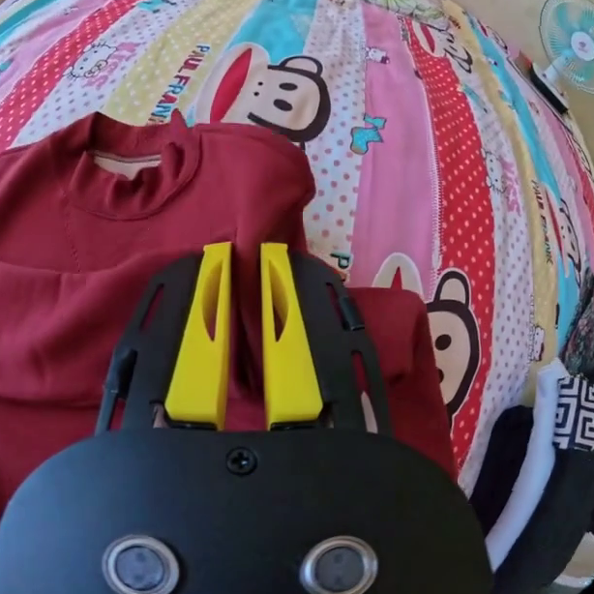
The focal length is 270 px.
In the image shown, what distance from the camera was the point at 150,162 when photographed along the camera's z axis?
0.23 meters

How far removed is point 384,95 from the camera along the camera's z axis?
34.4 centimetres

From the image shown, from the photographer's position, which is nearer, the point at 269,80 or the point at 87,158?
the point at 87,158

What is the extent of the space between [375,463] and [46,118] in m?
0.45

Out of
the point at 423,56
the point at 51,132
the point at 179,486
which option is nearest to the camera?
the point at 179,486

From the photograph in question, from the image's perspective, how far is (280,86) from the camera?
0.962 ft

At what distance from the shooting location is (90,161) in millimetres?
204

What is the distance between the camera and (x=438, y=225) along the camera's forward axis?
0.32m

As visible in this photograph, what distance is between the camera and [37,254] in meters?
0.18

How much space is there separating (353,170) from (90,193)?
30.0 cm

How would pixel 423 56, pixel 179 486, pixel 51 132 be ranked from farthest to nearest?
pixel 423 56 → pixel 51 132 → pixel 179 486

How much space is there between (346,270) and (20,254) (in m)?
0.34

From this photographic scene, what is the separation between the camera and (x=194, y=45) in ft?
0.88

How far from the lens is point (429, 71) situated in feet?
1.30

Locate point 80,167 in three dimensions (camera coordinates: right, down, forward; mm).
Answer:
(-222, -129, 199)

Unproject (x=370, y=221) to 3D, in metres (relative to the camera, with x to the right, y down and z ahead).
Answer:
(0.085, -0.083, 0.299)

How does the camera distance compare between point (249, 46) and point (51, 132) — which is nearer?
point (51, 132)

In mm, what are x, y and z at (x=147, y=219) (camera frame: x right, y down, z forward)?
(-136, -69, 215)

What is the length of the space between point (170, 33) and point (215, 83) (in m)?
0.16

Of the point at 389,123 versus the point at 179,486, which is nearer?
the point at 179,486

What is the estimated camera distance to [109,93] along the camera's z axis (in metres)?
0.23

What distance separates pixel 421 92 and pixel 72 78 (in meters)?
0.58

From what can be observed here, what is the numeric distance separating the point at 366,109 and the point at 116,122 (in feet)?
1.10
